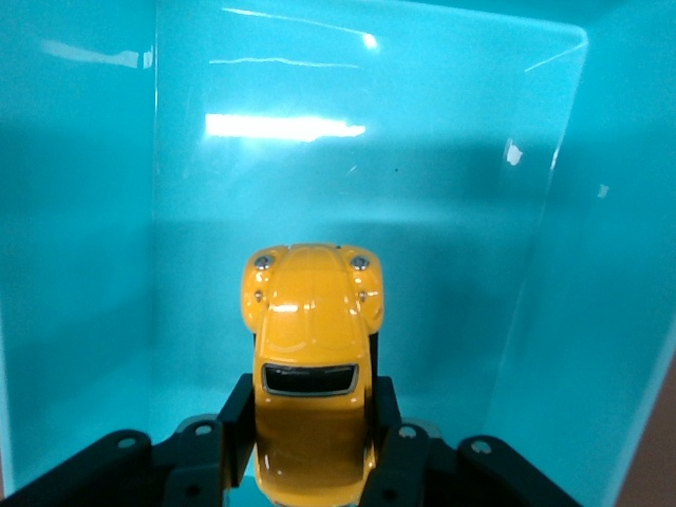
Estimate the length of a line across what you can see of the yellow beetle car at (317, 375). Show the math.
True size ≈ 3.8 cm
Edge pixels: (254, 375), (373, 375)
Apparent size = 373 - 254 = 119 px
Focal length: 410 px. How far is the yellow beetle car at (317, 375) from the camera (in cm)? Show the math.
Distance from the camera = focal length · true size / apparent size = 410 · 3.8 / 119 = 13.1 cm
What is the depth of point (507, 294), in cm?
24.0
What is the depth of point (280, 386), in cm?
12.7
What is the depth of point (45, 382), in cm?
17.4
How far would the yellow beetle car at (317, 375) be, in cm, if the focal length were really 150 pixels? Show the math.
Distance from the camera = focal length · true size / apparent size = 150 · 3.8 / 119 = 4.8 cm
